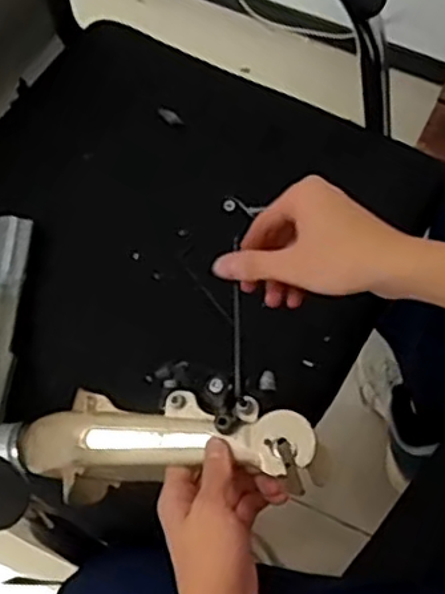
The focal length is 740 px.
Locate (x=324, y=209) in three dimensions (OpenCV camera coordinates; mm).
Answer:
(69, -58, 502)

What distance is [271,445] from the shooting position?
0.527 metres

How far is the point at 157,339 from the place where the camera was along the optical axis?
0.702 m

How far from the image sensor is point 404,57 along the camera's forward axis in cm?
136.0

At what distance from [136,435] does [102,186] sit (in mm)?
329

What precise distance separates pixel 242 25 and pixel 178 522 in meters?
1.184

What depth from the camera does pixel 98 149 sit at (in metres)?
0.804

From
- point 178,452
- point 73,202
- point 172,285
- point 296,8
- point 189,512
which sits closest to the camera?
point 189,512

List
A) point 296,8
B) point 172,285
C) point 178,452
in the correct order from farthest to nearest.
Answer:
point 296,8, point 172,285, point 178,452

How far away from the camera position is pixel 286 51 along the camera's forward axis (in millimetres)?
1448

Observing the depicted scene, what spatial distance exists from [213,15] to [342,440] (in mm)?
850

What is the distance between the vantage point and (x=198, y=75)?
0.799 meters

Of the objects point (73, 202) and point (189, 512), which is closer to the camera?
point (189, 512)

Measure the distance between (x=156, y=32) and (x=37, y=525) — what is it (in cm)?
125.4

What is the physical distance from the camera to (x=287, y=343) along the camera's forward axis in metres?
0.654

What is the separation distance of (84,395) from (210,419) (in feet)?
0.347

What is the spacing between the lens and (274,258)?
0.509 m

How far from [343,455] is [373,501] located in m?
0.103

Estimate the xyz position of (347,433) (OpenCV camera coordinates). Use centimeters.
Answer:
(23.2, 25.5, 135.8)

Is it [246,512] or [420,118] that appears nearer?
[246,512]

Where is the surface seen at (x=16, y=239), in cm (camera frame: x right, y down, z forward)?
(-19.1, -5.2, 72.4)

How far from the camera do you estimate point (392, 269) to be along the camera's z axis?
1.578 ft

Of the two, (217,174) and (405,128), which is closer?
(217,174)
